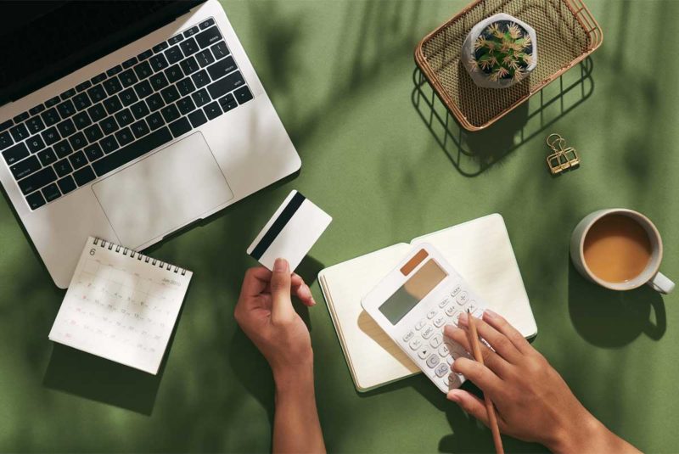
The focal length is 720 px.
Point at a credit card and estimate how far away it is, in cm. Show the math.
Pixel: (289, 232)
Endpoints: (259, 261), (317, 206)
Apparent span = √((317 − 259)² + (261 − 206)²) = 80 px
Real span ≈ 8.6 cm
Depth = focal length × real span / apparent span = 720 × 8.6 / 80 = 77.4 cm
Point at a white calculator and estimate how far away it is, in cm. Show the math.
Pixel: (423, 311)
Endpoints: (410, 252), (446, 391)
Apparent span = √((446 − 410)² + (391 − 252)²) = 144 px
Real span ≈ 15.7 cm
Depth = focal length × real span / apparent span = 720 × 15.7 / 144 = 78.5 cm
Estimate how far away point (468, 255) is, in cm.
80.3
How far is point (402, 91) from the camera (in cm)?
81.3
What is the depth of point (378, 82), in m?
0.813
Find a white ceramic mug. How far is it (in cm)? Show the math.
Pixel: (644, 275)
Endpoints: (574, 230), (673, 283)
Apparent span = √((673 − 574)² + (283 − 230)²) = 112 px
Real span ≈ 11.9 cm
Depth = focal length × real span / apparent span = 720 × 11.9 / 112 = 76.5 cm
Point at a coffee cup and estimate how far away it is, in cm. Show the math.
Pixel: (619, 250)
Endpoints: (575, 228), (674, 284)
Apparent span = √((674 − 575)² + (284 − 228)²) = 114 px
Real span ≈ 12.2 cm
Depth = focal length × real span / apparent span = 720 × 12.2 / 114 = 77.1 cm
